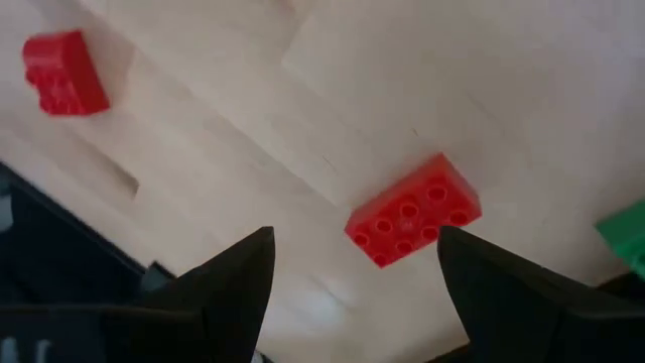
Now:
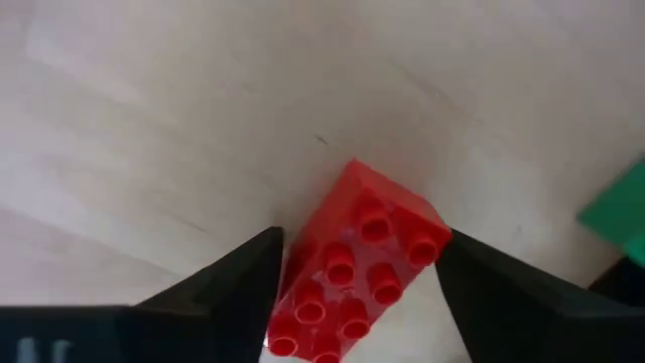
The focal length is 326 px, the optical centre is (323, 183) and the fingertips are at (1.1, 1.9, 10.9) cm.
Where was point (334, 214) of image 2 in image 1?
[417, 182]
